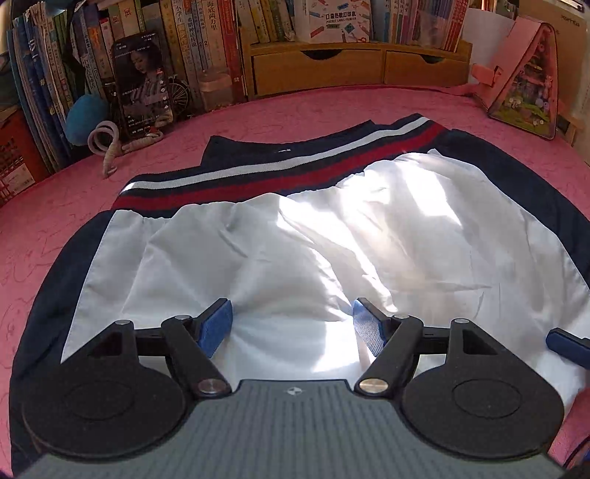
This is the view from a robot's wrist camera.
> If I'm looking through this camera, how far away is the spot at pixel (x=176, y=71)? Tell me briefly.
Maybe 13.8 inches.
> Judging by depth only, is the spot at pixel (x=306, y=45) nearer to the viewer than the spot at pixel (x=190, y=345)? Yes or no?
no
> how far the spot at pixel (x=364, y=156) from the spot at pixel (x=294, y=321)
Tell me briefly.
~5.7 inches
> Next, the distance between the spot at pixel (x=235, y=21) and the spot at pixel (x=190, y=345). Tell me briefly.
roughly 16.8 inches
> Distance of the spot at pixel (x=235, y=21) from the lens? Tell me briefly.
12.1 inches, roughly.
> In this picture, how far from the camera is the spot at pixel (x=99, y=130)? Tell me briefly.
Looks like 11.4 inches.
